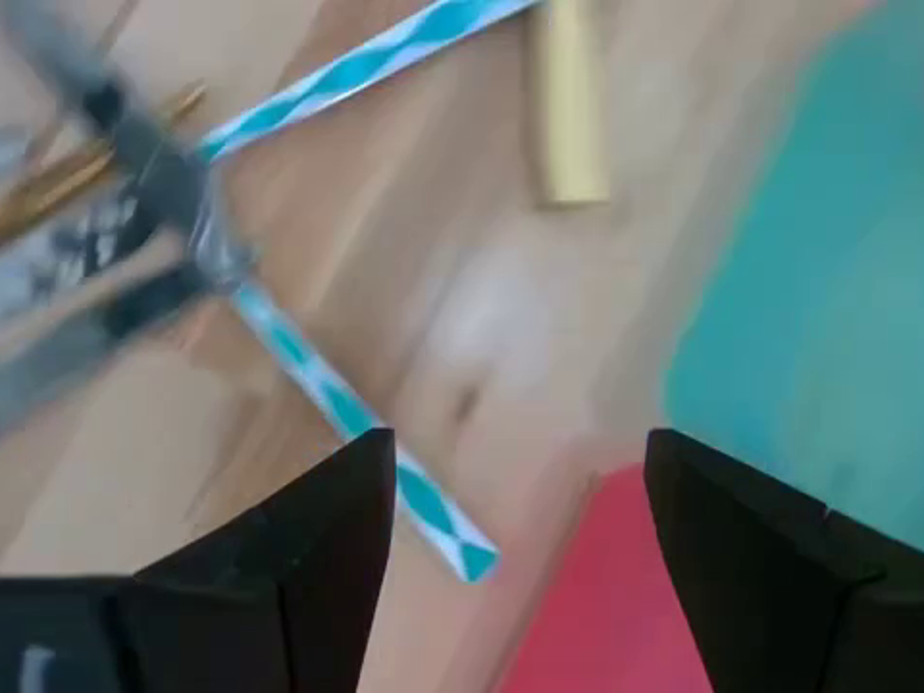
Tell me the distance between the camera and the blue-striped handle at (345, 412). 202 mm
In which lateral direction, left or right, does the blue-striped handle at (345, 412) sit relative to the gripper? left
